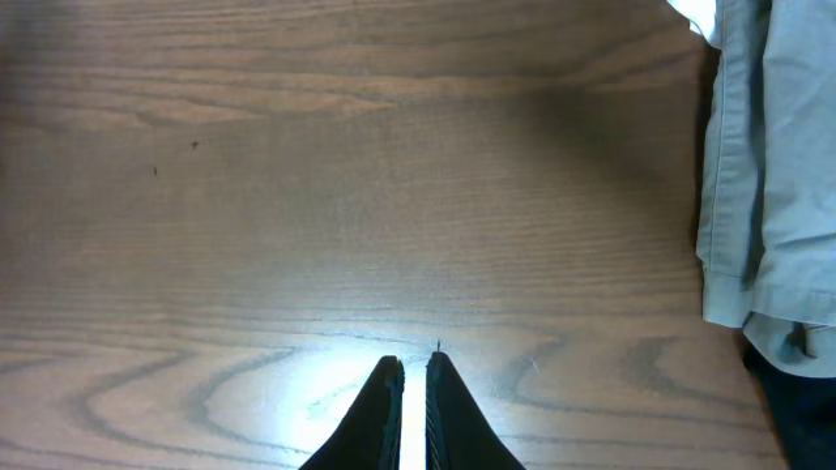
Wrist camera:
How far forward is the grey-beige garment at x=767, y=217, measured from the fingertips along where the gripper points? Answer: Roughly 164 millimeters
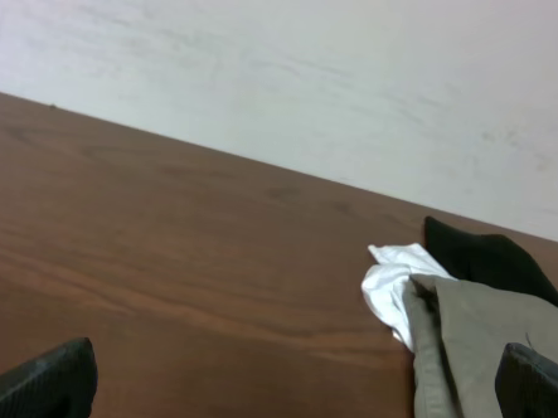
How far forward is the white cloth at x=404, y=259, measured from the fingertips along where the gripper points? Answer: Roughly 337 millimeters
